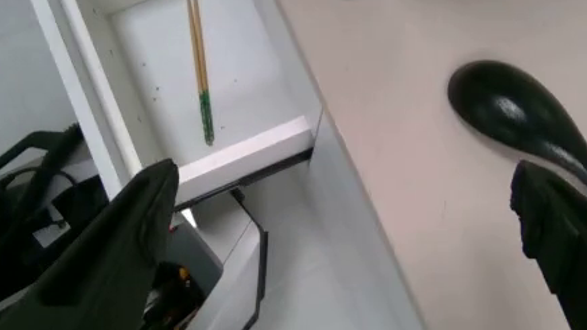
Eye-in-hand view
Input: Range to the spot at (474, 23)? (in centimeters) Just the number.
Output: 23.6
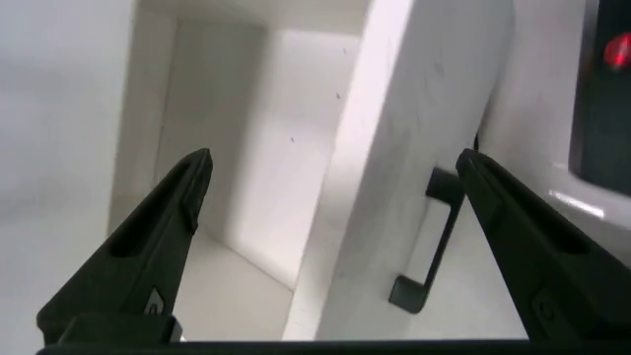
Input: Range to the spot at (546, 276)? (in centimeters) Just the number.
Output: 8.5
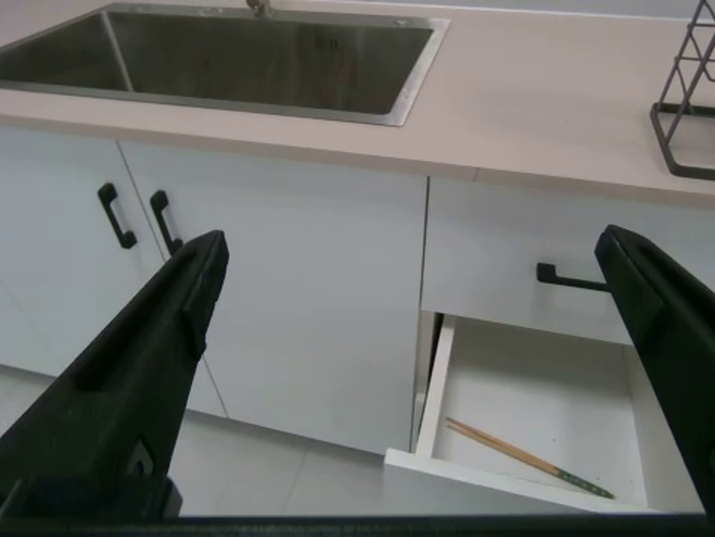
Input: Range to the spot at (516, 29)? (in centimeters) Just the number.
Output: 85.2
